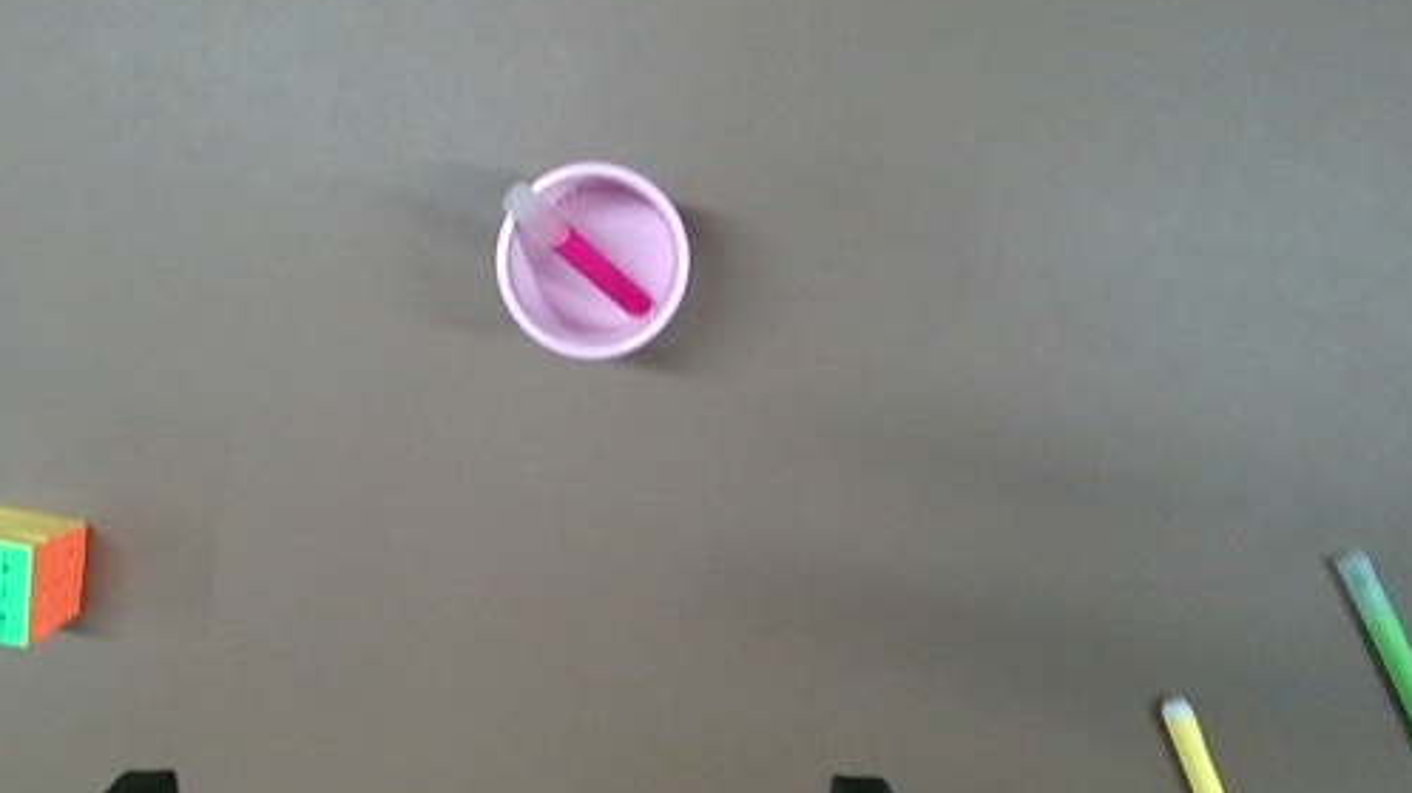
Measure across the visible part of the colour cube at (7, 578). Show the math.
True size ≈ 8.1 cm
Opposite edges: (4, 643), (11, 507)
Apparent size = √((11 - 4)² + (643 - 507)²) = 136 px
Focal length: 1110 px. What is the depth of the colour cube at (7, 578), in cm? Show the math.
Distance from the camera = focal length · true size / apparent size = 1110 · 8.1 / 136 = 66.1 cm
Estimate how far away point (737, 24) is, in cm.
57.2
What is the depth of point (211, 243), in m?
0.62
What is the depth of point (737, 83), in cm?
57.7
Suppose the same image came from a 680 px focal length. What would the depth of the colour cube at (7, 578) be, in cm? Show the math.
Distance from the camera = focal length · true size / apparent size = 680 · 8.1 / 136 = 40.5 cm
